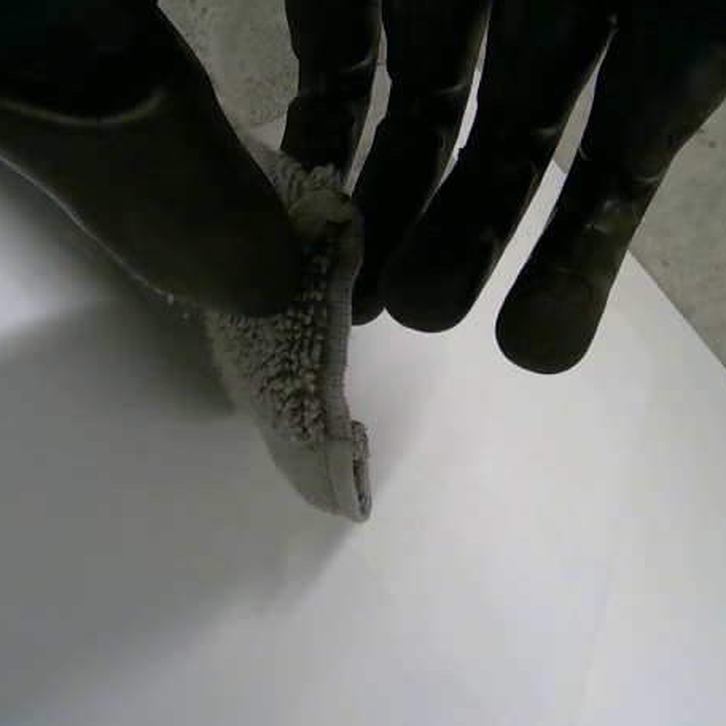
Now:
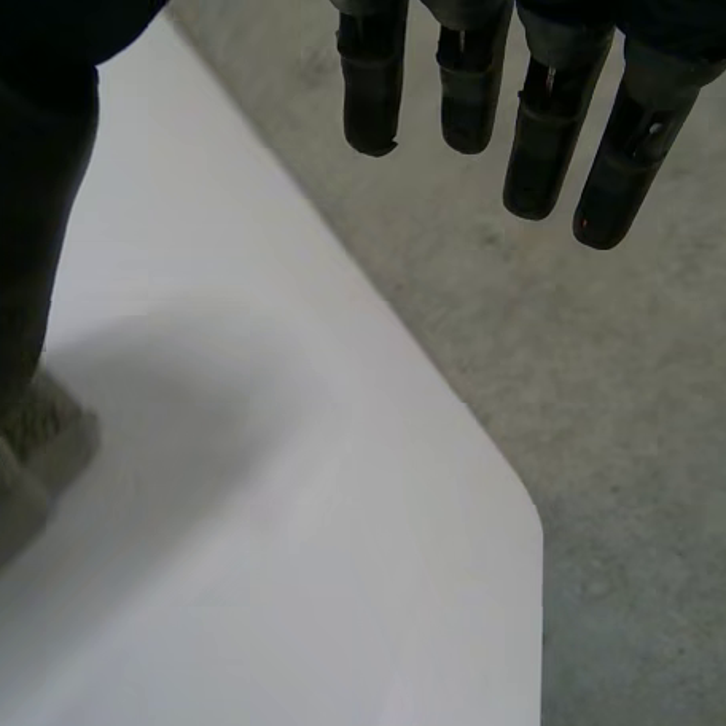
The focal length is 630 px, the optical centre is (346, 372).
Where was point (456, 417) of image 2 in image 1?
[660, 304]
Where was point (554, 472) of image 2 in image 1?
out of view
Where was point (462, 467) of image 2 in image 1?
[671, 340]
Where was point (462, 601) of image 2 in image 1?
[685, 429]
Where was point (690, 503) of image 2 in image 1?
out of view
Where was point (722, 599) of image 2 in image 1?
out of view
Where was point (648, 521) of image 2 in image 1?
out of view
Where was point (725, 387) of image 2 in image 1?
out of view
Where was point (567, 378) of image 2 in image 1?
out of view
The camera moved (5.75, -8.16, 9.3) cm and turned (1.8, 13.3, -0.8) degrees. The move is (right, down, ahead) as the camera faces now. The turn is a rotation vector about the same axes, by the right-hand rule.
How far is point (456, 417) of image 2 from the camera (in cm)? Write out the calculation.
In image 1: (660, 304)
Lens distortion: small
Corrected for the turn = (660, 304) rotated by (-1.8, -13.3, 0.8) degrees = (494, 332)
Parallax in y = 332 - 417 = -85 px
Pixels from centre = 332 - 372 = -40 px
Depth = (focal length * move down - pixels from centre * move ahead) / parallax = (630 * (-8.16) - (-40) * 9.3) / (-85) = (-5140.8 - (-372)) / (-85) = -4768.8 / (-85) = 56.1 cm
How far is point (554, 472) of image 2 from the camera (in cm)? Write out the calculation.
In image 1: out of view, so can't triangulate
Depth ≈ 58.6 cm
